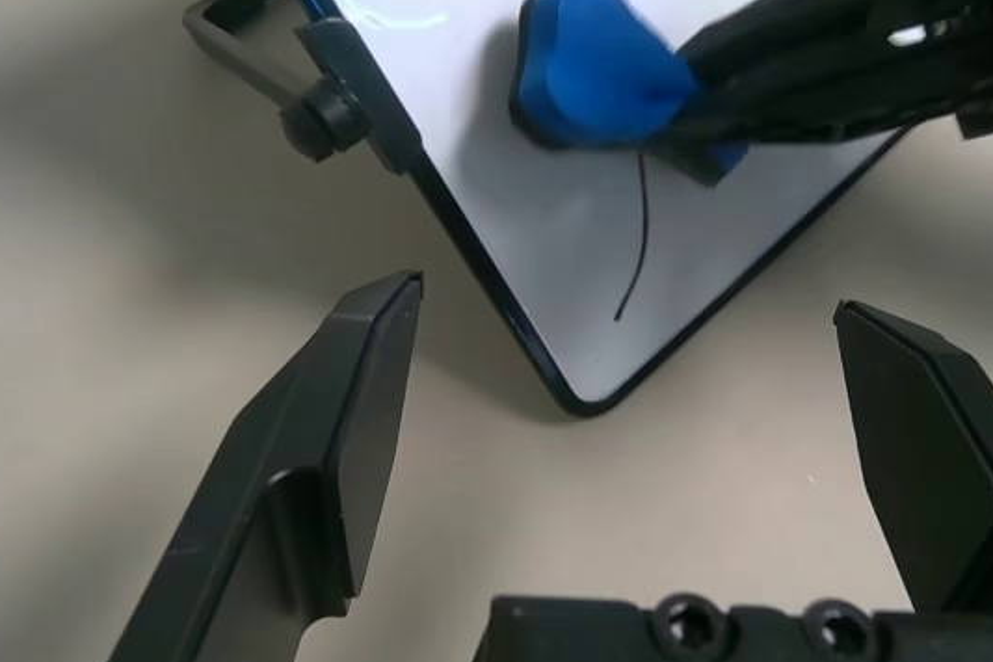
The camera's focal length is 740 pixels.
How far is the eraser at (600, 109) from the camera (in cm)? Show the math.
Physical span: about 3.6 cm
Edge pixels: (561, 147), (668, 46)
Span in pixels = sqrt((668 - 561)^2 + (147 - 46)^2) = 147 px
Distance from the camera = focal length * physical span / span in pixels = 740 * 3.6 / 147 = 18.1 cm
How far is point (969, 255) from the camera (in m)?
0.24
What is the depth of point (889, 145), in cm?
25.7
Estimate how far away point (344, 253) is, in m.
0.21
